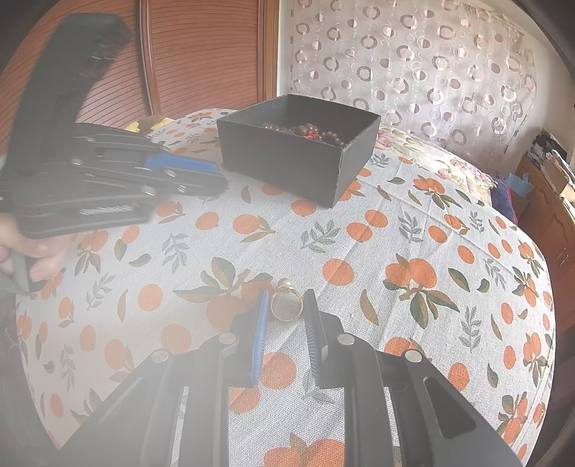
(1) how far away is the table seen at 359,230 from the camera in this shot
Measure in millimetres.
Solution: Seen from the camera, the table seen at 359,230 lies at a depth of 168 millimeters.
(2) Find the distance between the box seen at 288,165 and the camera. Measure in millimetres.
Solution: The depth at the box seen at 288,165 is 173 millimeters.
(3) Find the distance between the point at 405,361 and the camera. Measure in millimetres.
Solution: The distance between the lens and the point at 405,361 is 62 millimeters.
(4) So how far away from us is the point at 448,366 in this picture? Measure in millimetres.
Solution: In this image, the depth of the point at 448,366 is roughly 96 millimeters.
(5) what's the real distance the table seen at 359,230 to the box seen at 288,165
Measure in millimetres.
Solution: The actual distance between the table seen at 359,230 and the box seen at 288,165 is close to 77 millimeters.
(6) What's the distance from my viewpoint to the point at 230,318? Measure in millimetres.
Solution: Relative to the camera, the point at 230,318 sits at a depth of 122 millimeters.
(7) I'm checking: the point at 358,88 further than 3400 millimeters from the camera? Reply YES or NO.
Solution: NO
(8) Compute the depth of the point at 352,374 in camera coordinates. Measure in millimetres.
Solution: Measured from the camera, the point at 352,374 is 60 millimeters away.
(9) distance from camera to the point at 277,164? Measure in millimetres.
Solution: The point at 277,164 sits 179 millimeters from the camera.
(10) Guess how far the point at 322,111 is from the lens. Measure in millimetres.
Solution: Measured from the camera, the point at 322,111 is 238 millimeters away.
